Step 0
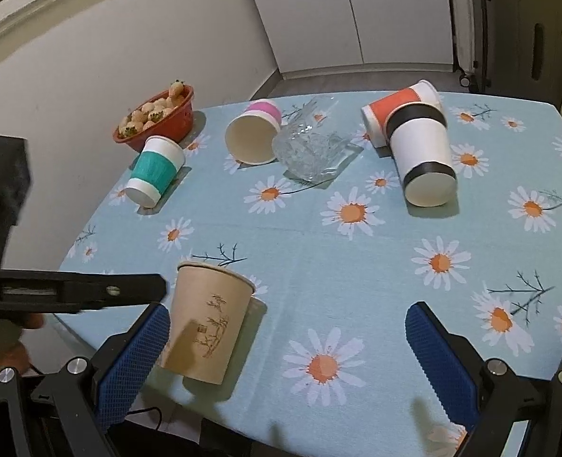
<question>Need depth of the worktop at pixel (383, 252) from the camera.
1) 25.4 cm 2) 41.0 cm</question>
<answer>1) 25.4 cm</answer>
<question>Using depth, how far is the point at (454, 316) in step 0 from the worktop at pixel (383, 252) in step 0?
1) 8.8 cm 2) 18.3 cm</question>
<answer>1) 8.8 cm</answer>
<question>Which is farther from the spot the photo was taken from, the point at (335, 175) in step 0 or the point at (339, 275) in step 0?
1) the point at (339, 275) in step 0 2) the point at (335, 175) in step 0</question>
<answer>2) the point at (335, 175) in step 0</answer>
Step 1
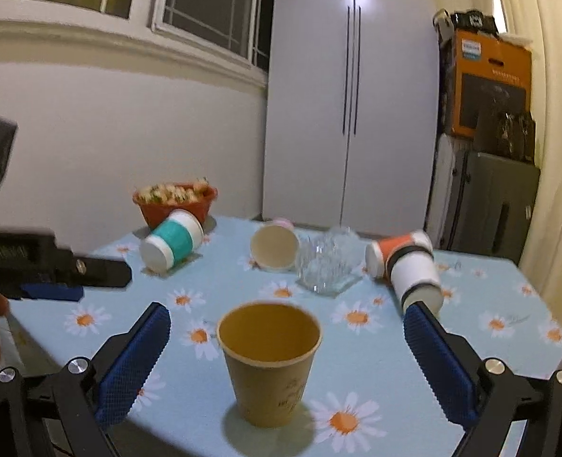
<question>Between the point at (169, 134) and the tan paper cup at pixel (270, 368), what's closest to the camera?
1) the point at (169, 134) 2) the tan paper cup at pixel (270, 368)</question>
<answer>2) the tan paper cup at pixel (270, 368)</answer>
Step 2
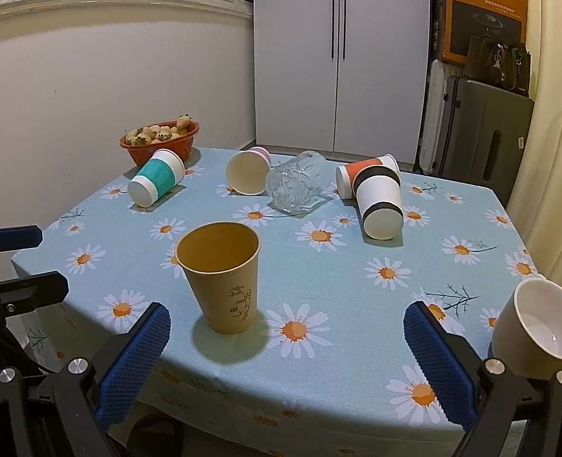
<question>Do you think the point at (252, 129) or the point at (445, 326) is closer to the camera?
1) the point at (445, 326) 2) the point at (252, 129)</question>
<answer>1) the point at (445, 326)</answer>
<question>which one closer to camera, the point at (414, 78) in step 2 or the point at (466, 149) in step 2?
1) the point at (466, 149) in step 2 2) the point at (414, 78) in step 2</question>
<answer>1) the point at (466, 149) in step 2</answer>
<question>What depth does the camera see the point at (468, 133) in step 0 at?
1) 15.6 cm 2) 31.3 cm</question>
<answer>2) 31.3 cm</answer>
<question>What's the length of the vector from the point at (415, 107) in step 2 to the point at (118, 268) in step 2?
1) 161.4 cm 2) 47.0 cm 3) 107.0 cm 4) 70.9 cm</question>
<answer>1) 161.4 cm</answer>
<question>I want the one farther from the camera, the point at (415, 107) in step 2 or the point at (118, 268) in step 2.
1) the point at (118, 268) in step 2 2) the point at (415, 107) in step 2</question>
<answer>2) the point at (415, 107) in step 2</answer>
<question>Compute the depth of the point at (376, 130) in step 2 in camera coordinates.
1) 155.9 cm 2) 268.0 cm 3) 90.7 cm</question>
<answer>1) 155.9 cm</answer>
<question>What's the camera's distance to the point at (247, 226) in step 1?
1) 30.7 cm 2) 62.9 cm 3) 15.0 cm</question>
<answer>2) 62.9 cm</answer>
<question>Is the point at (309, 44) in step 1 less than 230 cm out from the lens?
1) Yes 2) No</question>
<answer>1) Yes</answer>
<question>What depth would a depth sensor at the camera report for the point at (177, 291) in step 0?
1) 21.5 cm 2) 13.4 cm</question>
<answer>1) 21.5 cm</answer>
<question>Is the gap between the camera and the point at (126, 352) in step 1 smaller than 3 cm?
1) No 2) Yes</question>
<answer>1) No</answer>
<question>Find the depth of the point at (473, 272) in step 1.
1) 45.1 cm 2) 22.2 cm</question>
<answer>1) 45.1 cm</answer>
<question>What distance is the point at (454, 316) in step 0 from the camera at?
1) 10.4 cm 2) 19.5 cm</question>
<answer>2) 19.5 cm</answer>
